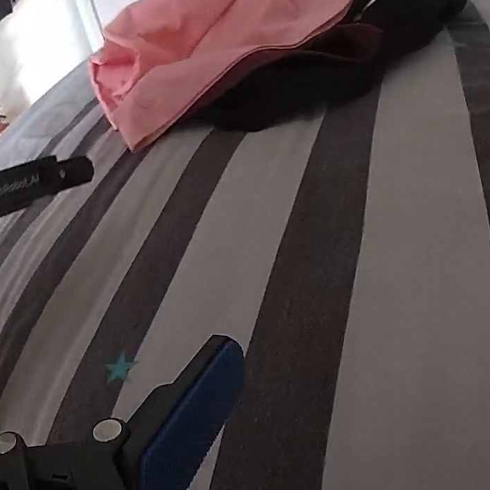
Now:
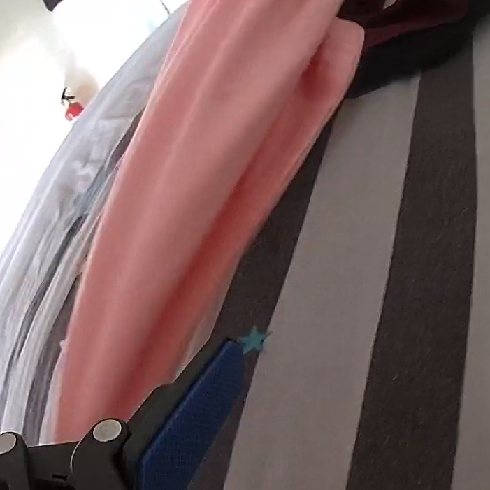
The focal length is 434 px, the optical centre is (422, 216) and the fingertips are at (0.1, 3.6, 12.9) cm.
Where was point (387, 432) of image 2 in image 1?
[244, 480]
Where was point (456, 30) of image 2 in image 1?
[366, 71]
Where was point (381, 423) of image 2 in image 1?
[238, 471]
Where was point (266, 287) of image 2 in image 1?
[139, 316]
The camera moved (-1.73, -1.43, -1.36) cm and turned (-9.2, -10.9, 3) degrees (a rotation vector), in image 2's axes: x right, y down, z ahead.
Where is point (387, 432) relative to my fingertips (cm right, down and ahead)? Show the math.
In image 1: (244, 480)
Lens distortion: too large to triangulate
Estimated depth ≈ 15.2 cm
Right of the camera ≈ -1.4 cm
Down from the camera ≈ 8.3 cm
Offset = (right, down, depth) - fingertips = (-1.4, 8.3, 15.2) - (0.1, 3.6, 12.9) = (-1.5, 4.7, 2.3) cm
Between the fingers? no
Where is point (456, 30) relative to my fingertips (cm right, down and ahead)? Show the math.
In image 1: (366, 71)
Lens distortion: too large to triangulate
Estimated depth ≈ 29.2 cm
Right of the camera ≈ 2.5 cm
Down from the camera ≈ -13.4 cm
Offset = (right, down, depth) - fingertips = (2.5, -13.4, 29.2) - (0.1, 3.6, 12.9) = (2.4, -17.0, 16.3) cm
Between the fingers? no
